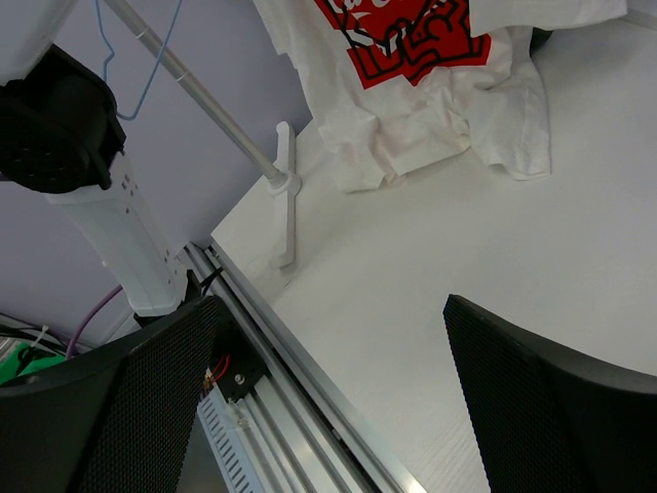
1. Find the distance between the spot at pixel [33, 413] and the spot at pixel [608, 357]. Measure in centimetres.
38.3cm
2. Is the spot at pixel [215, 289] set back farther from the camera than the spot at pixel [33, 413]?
Yes
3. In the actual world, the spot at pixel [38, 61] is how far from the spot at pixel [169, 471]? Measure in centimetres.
29.2cm
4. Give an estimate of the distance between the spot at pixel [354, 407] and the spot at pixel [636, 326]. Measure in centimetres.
26.9cm
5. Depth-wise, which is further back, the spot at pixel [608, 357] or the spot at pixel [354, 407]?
The spot at pixel [354, 407]
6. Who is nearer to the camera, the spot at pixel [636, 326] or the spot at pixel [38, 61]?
The spot at pixel [38, 61]
